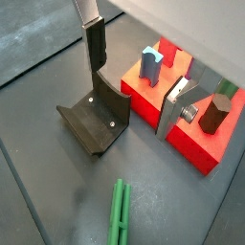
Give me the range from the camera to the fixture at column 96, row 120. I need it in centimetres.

Maybe 34.1cm.

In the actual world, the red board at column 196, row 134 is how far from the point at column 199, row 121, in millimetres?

Roughly 22mm in a straight line.

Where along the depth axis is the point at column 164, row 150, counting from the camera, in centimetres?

The depth is 31.7cm.

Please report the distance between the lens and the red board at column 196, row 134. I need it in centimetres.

Approximately 27.8cm.

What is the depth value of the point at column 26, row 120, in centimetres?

Close to 34.4cm.

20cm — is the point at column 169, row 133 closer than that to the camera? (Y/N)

N

